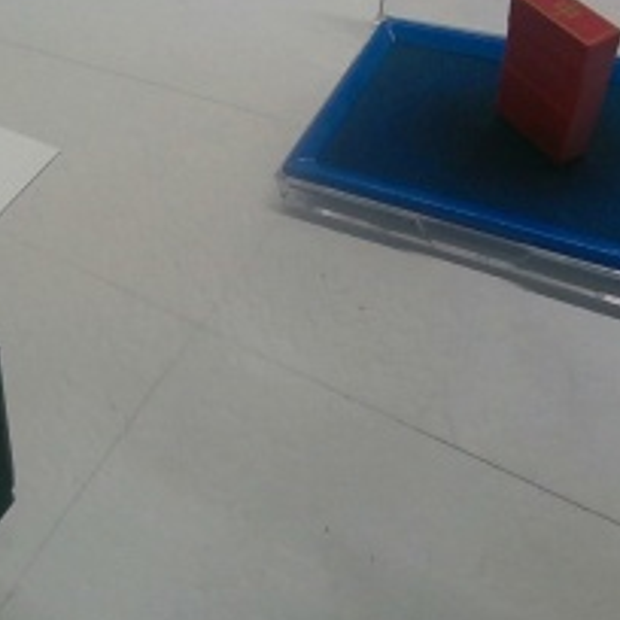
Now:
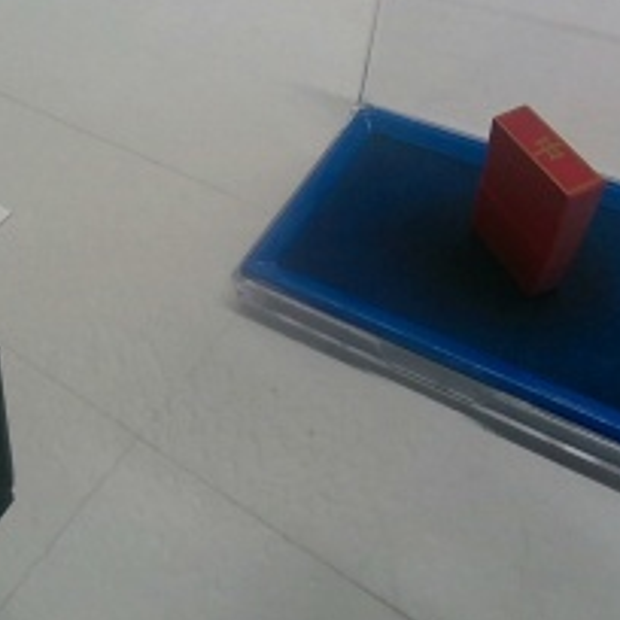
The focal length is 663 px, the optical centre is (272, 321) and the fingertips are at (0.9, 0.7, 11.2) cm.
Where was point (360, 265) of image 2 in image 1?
[395, 154]
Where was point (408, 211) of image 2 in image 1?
[436, 104]
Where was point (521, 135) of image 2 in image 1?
[539, 1]
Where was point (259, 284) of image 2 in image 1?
[301, 179]
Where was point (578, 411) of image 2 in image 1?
[612, 254]
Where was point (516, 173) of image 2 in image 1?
[536, 40]
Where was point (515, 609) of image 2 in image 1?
[567, 437]
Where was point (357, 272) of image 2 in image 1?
[392, 160]
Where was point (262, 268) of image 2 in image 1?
[303, 165]
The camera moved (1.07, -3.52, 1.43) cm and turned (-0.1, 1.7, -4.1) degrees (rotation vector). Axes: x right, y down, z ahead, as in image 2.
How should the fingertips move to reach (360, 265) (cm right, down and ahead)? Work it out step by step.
Same point in image 1: (395, 154)
Lens distortion: small
With the camera's turn undone = (395, 154) rotated by (0.1, -1.7, 4.1) degrees = (386, 162)
Shift in y = 162 - 265 = -103 px
Pixels from centre = 162 - 321 = -159 px
Depth = (focal length * move down - pixels from centre * move ahead) / shift = (663 * (-3.52) - (-159) * 1.43) / (-103) = (-2333.76 - (-227.37)) / (-103) = -2106.39 / (-103) = 20.5 cm
Right of the camera = (x - centre x) * depth / focal length = (360 - 272) * 20.5 / 663 = 2.7 cm
Down from the camera = (y - centre y) * depth / focal length = (265 - 321) * 20.5 / 663 = -1.7 cm
From the fingertips = (right, down, depth) - fingertips = (2.7, -1.7, 20.5) - (0.9, 0.7, 11.2) = (1.8, -2.4, 9.3) cm
Would the fingertips close on that exact spot? no
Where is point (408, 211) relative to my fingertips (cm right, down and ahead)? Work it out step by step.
Same point in image 1: (436, 104)
Lens distortion: small
With the camera's turn undone = (436, 104) rotated by (0.1, -1.7, 4.1) degrees = (430, 116)
Shift in y = 116 - 211 = -95 px
Pixels from centre = 116 - 321 = -205 px
Depth = (focal length * move down - pixels from centre * move ahead) / shift = (663 * (-3.52) - (-205) * 1.43) / (-95) = (-2333.76 - (-293.15)) / (-95) = -2040.61 / (-95) = 21.5 cm
Right of the camera = (x - centre x) * depth / focal length = (408 - 272) * 21.5 / 663 = 4.4 cm
Down from the camera = (y - centre y) * depth / focal length = (211 - 321) * 21.5 / 663 = -3.6 cm
From the fingertips = (right, down, depth) - fingertips = (4.4, -3.6, 21.5) - (0.9, 0.7, 11.2) = (3.5, -4.3, 10.3) cm
Would the fingertips close on that exact spot? no
